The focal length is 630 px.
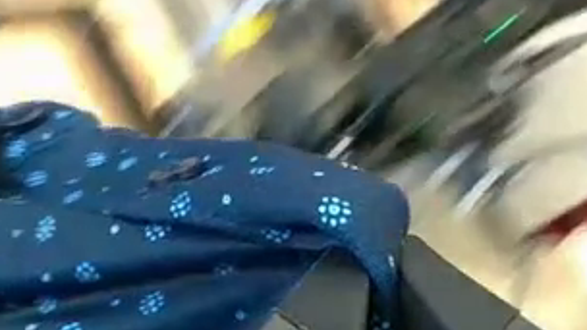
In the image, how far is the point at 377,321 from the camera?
0.305 ft

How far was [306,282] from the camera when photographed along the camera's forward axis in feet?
0.274

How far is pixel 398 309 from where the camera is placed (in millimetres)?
87

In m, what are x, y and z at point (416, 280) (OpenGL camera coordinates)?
(0.016, -0.015, -0.083)

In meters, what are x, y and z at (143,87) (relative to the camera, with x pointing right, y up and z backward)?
(-0.217, 0.113, -0.914)

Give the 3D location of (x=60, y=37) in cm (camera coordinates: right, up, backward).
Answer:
(-30.6, 16.8, -82.4)

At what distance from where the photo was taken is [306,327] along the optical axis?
7.0 cm

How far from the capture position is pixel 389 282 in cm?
8.9

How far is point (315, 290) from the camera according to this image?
0.080 m

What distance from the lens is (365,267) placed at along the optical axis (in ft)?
0.293

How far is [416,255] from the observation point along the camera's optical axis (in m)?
0.093

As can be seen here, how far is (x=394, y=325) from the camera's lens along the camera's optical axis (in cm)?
8.9
